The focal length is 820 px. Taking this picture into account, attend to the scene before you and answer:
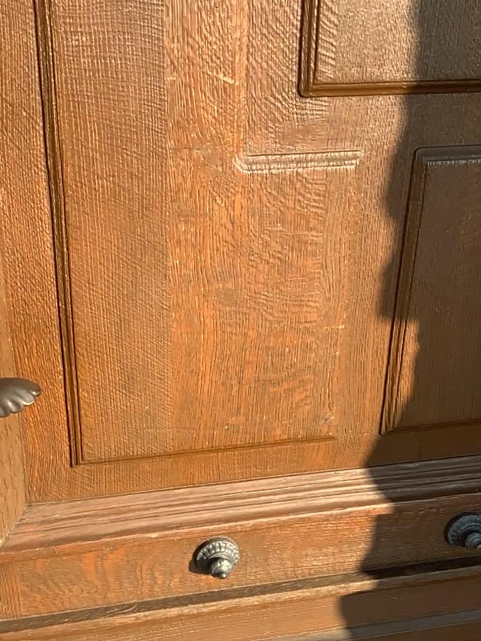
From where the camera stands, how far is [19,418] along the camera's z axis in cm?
94

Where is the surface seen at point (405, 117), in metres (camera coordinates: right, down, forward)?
(0.18, -0.23, 0.94)

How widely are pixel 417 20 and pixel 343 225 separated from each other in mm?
225

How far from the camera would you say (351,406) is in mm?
1067

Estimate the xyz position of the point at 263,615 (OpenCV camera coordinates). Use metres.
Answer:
(0.03, 0.43, 1.17)

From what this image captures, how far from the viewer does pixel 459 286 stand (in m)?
1.03

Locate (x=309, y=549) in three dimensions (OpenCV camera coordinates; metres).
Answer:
(0.10, 0.32, 1.14)

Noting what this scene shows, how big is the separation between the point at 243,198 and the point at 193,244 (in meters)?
0.07

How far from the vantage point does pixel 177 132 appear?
870 millimetres

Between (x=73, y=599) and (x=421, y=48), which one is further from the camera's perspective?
(x=73, y=599)

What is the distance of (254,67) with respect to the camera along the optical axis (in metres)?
0.88

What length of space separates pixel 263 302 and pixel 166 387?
0.50 ft

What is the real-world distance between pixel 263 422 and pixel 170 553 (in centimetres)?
22

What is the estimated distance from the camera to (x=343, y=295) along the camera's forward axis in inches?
39.1

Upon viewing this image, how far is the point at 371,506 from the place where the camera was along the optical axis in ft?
3.60

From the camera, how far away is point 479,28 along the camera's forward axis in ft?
2.98

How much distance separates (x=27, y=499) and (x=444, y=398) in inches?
21.9

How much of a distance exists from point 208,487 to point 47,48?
56cm

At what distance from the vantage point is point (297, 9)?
0.87 metres
